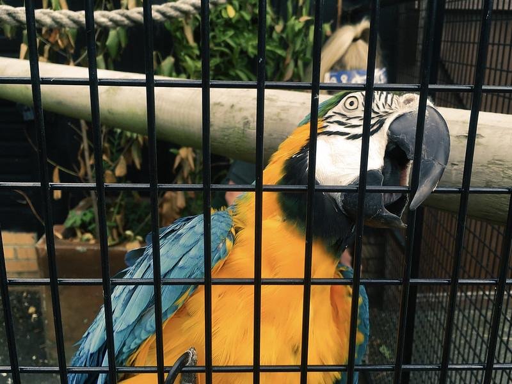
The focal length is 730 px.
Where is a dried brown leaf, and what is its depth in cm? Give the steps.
Position in the image: (56, 180)
Endpoints: (56, 166), (57, 199)
Apparent size = sqrt((57 - 56)^2 + (199 - 166)^2) = 33 px
Real size ≈ 7.0 cm
Depth = focal length * real size / apparent size = 730 * 7.0 / 33 = 154.8 cm
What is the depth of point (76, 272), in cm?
150.9
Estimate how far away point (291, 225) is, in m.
0.667
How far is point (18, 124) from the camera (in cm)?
159.6
